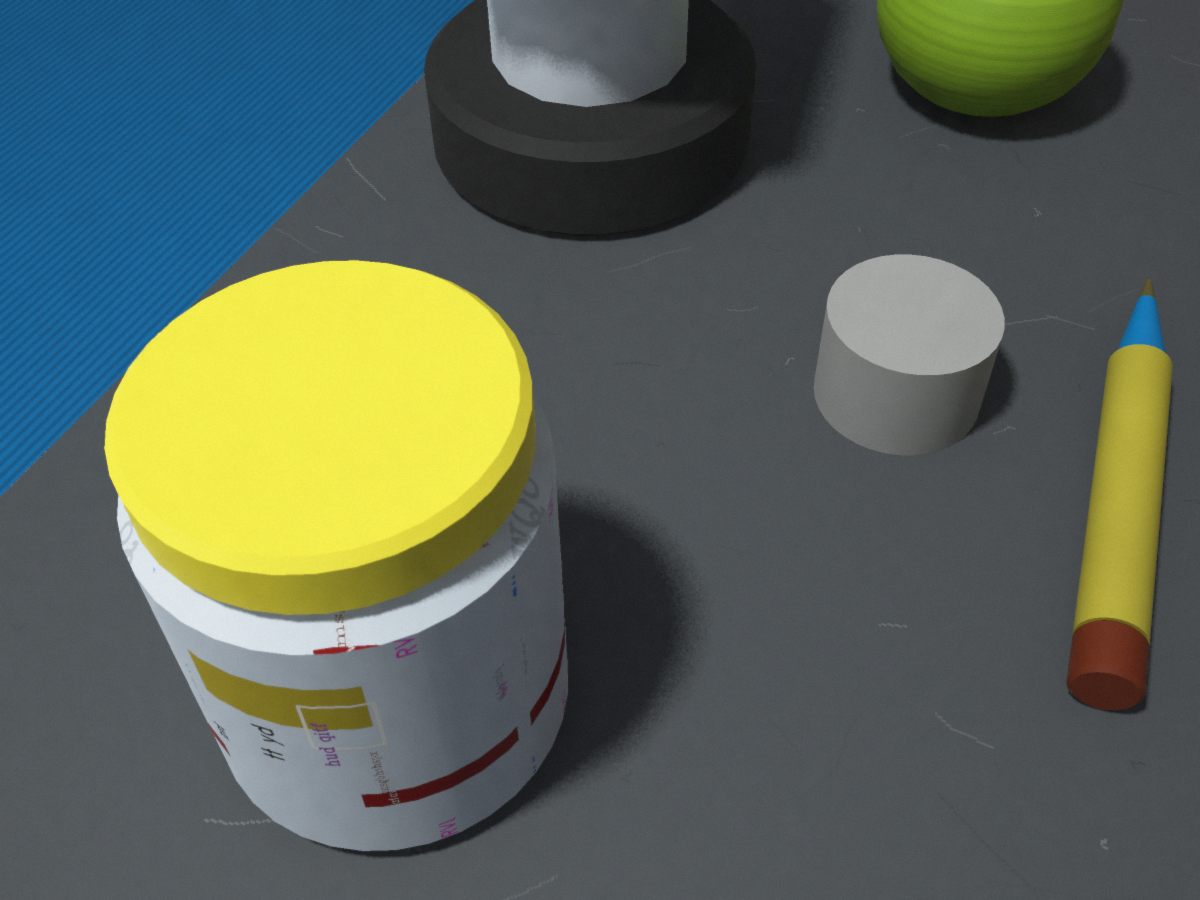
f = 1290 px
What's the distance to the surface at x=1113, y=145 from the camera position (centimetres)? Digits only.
43.1
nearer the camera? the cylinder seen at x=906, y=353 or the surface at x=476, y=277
cylinder seen at x=906, y=353
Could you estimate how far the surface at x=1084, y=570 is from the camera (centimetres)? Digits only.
30.6
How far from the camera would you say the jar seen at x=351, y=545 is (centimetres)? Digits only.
20.0
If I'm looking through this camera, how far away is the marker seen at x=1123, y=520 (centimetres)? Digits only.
30.9
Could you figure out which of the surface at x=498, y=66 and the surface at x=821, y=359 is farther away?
surface at x=498, y=66
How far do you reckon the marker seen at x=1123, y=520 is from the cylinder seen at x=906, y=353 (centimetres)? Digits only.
6.5
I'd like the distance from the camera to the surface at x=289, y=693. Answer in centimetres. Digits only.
22.0
